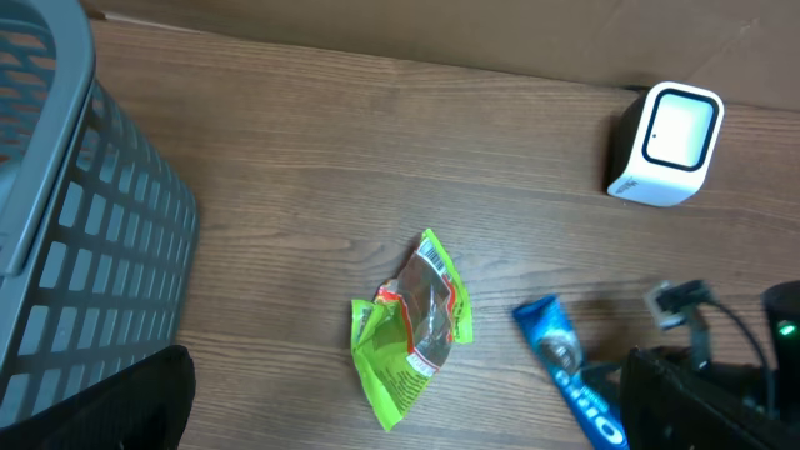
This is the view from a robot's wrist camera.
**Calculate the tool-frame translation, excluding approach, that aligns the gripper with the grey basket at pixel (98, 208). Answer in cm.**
left 20.7 cm, down 3.7 cm

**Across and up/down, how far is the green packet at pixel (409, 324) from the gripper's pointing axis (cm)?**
right 0.7 cm, down 19.3 cm

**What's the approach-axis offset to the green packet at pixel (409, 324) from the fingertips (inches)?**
9.8 in

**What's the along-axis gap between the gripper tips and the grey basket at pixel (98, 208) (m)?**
0.180 m

